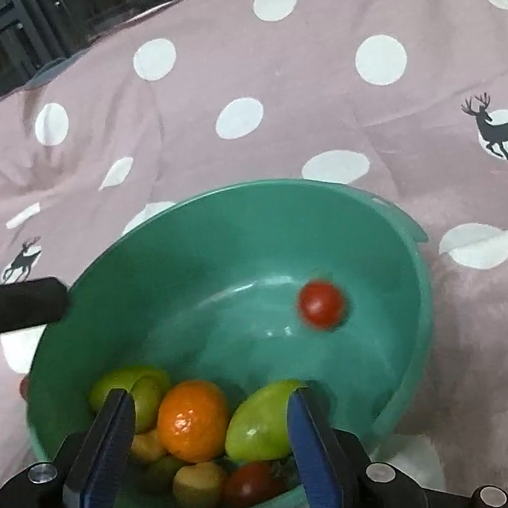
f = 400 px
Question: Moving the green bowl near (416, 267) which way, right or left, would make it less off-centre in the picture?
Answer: left

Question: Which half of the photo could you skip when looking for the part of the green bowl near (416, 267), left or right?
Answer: left

